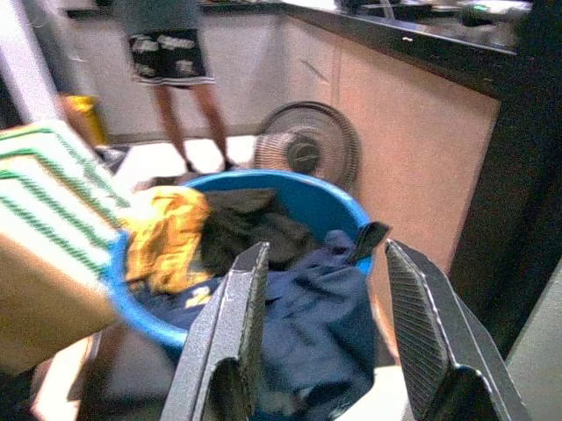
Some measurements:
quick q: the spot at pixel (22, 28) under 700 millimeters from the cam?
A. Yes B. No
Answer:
B
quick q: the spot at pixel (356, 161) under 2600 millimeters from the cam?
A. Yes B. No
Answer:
A
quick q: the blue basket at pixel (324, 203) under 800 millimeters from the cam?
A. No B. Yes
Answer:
B
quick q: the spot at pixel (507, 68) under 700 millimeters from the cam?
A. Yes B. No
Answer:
A
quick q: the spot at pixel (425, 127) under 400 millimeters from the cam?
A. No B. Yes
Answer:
A
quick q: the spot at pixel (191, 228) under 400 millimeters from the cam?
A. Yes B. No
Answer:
B
